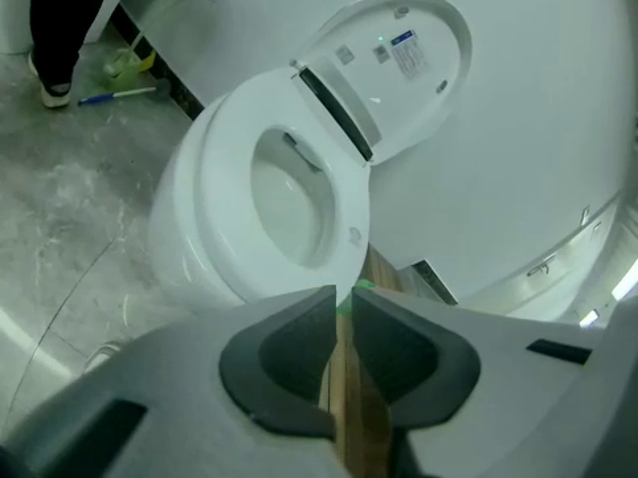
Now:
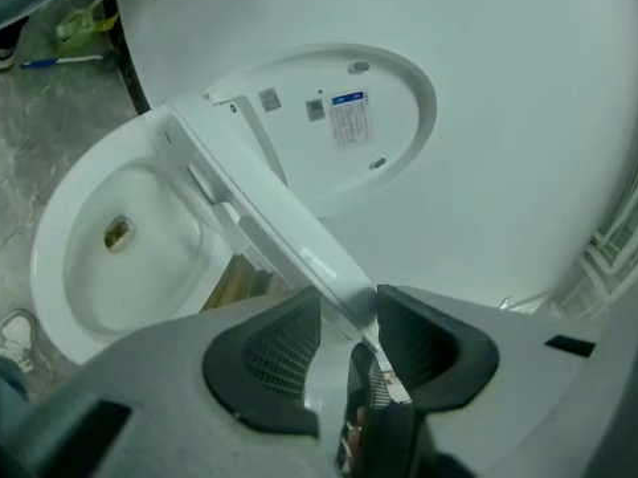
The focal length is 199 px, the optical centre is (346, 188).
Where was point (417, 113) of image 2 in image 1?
[455, 38]
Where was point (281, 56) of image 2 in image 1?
[344, 17]
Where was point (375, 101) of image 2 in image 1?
[421, 35]
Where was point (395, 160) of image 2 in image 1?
[454, 81]
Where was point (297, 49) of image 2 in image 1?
[354, 10]
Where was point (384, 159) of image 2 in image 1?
[446, 81]
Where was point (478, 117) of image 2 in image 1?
[498, 28]
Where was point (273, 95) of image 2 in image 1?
[346, 50]
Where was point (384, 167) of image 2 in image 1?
[448, 88]
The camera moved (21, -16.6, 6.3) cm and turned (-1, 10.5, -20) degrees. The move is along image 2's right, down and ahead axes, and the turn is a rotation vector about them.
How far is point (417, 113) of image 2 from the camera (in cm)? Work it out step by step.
In image 1: (455, 38)
Lens distortion: too large to triangulate
Estimated depth: about 51.6 cm
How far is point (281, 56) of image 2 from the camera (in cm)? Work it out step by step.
In image 1: (344, 17)
Lens distortion: too large to triangulate
Estimated depth: about 36.6 cm
